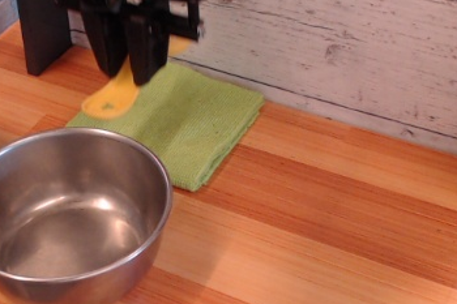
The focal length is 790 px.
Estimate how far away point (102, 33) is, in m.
0.480
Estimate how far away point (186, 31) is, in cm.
45.7
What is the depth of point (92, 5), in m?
0.470
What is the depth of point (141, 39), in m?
0.466
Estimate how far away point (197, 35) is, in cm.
45.9
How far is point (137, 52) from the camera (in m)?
0.475
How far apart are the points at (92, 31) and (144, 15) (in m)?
0.041
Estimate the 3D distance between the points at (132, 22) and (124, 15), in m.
0.016
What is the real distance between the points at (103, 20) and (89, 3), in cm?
1.3
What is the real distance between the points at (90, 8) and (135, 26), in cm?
3.1
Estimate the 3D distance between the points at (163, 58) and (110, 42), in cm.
3.5
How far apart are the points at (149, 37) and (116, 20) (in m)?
0.029
